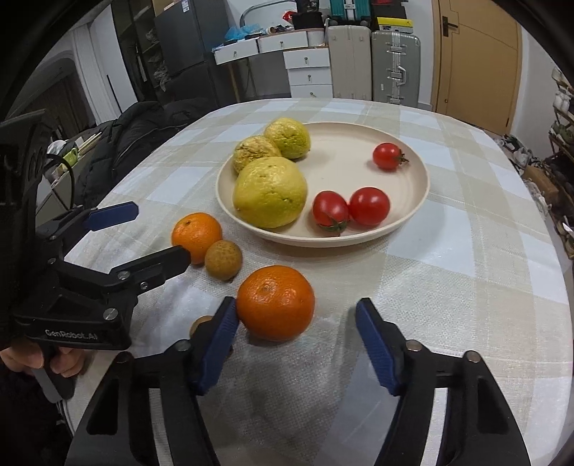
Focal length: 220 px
- true distance point (x=140, y=118) to point (x=172, y=268): 88.0 cm
- distance camera to point (x=140, y=118): 59.3 cm
- point (x=427, y=164)–point (x=269, y=69) distance: 246.3 cm
- closer one (point (x=165, y=333), point (x=427, y=164)): point (x=165, y=333)
- which nearer point (x=327, y=152) or point (x=269, y=69): point (x=327, y=152)
